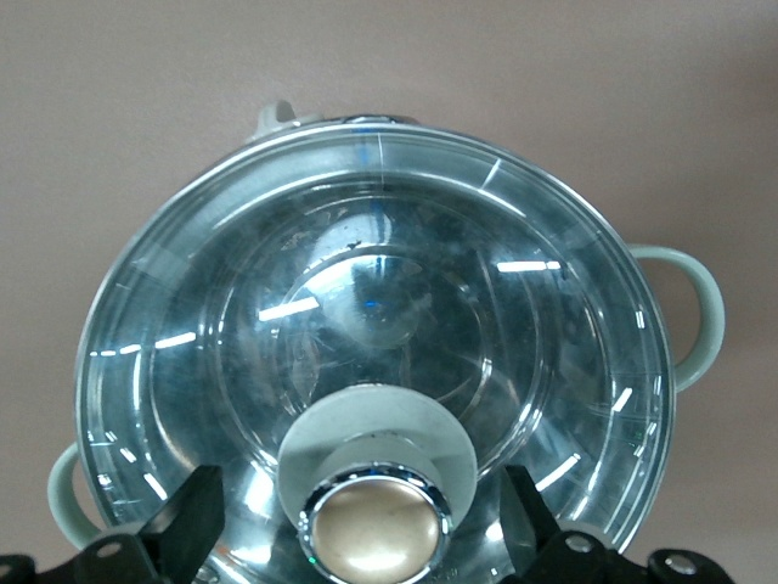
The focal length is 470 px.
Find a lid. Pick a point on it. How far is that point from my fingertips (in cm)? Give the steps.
Where the fingertips would meet: at (363, 475), depth: about 16.4 cm
Lid: at (362, 250), depth: about 19.6 cm
Ahead = object depth - fingertip depth = 19.6 - 16.4 = 3.2 cm
Right of the fingertips: about -0.2 cm
Down from the fingertips: about -8.2 cm
Straight-line distance = sqrt(ahead^2 + right^2 + down^2) = sqrt(3.2^2 + (-0.2)^2 + (-8.2)^2) = 8.8 cm
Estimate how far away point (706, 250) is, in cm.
31.7
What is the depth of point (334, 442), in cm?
15.2
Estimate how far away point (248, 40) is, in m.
0.285
